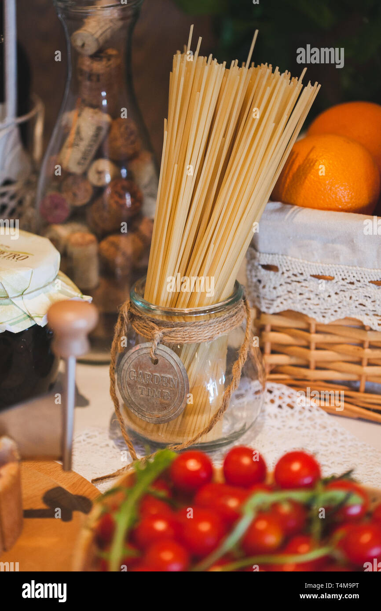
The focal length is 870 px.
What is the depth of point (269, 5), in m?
0.701
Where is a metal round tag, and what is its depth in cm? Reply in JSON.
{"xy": [153, 383], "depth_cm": 48.8}
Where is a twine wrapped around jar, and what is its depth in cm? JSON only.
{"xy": [181, 337], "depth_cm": 47.6}
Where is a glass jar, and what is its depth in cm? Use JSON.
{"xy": [200, 377], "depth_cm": 49.2}
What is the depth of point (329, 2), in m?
0.691
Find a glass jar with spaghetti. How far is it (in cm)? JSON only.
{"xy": [186, 371], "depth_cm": 48.3}
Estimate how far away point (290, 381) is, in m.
0.566
